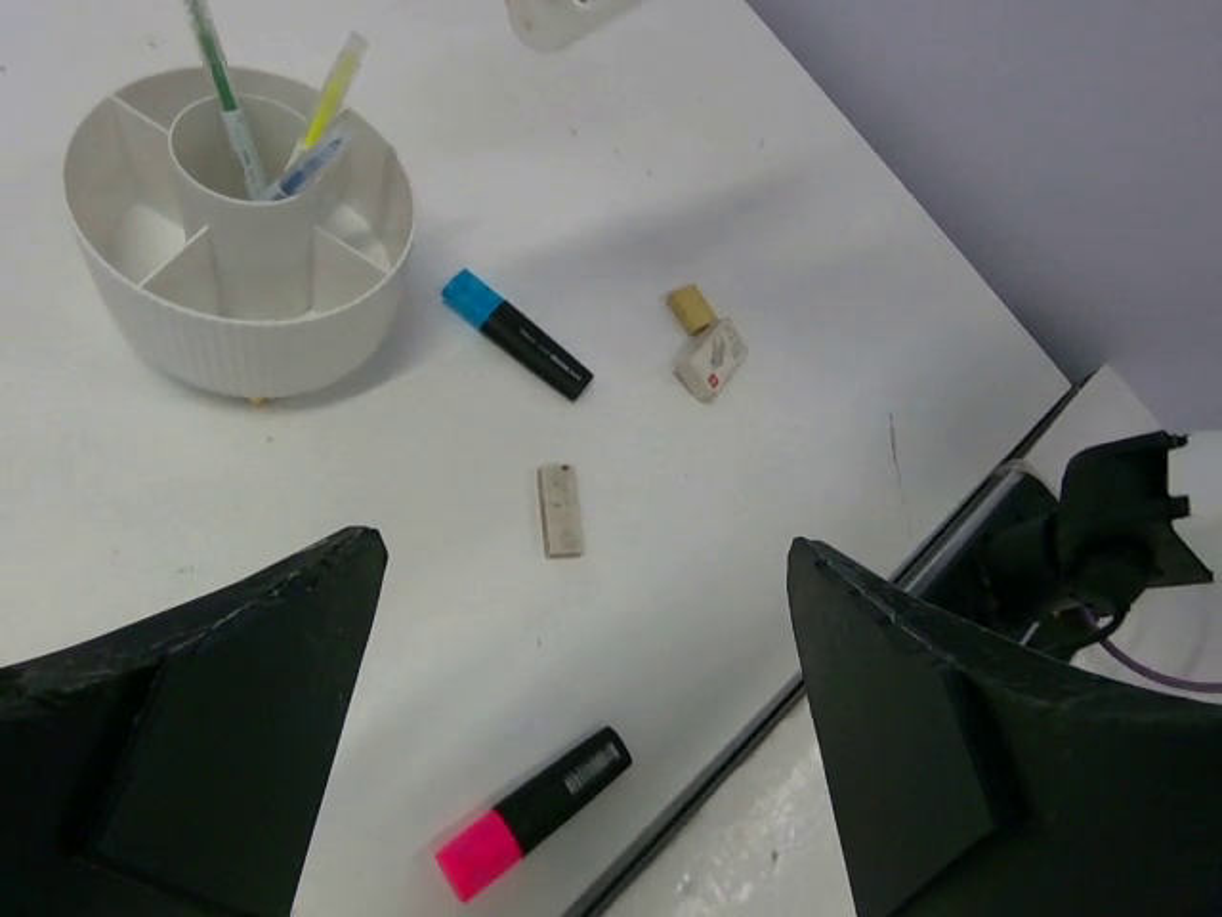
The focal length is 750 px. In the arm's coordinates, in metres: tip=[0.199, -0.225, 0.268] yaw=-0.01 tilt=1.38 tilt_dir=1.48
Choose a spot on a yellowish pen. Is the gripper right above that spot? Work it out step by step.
Yellowish pen: pixel (346, 65)
Spot straight below the gripper: (401, 730)
Gap right in the image ≈ -0.078 m
Gap up in the image ≈ 0.242 m
Image right, in the arm's axes = (cos(yaw), sin(yaw)) = (cos(-0.01), sin(-0.01)) = (1.000, -0.010)
Image up, in the arm's axes = (-sin(yaw), cos(yaw)) = (0.010, 1.000)
Move = gap right * image right + gap up * image up = -0.078 * (1.000, -0.010) + 0.242 * (0.010, 1.000) = (-0.076, 0.243) m
New position = tip + move = (0.199, -0.225) + (-0.076, 0.243) = (0.123, 0.018) m
Distance to move = sqrt((-0.076)^2 + 0.243^2) = 0.255 m
Lined up (within 0.02 m)? 0.255 >= 0.02, so no
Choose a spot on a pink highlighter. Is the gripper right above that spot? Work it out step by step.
Pink highlighter: pixel (527, 816)
Spot straight below the gripper: (401, 730)
Gap right in the image ≈ 0.061 m
Gap up in the image ≈ -0.036 m
Image right, in the arm's axes = (cos(yaw), sin(yaw)) = (cos(-0.01), sin(-0.01)) = (1.000, -0.010)
Image up, in the arm's axes = (-sin(yaw), cos(yaw)) = (0.010, 1.000)
Move = gap right * image right + gap up * image up = 0.061 * (1.000, -0.010) + (-0.036) * (0.010, 1.000) = (0.061, -0.037) m
New position = tip + move = (0.199, -0.225) + (0.061, -0.037) = (0.260, -0.262) m
Distance to move = sqrt(0.061^2 + (-0.037)^2) = 0.071 m
Lined up (within 0.02 m)? 0.071 >= 0.02, so no
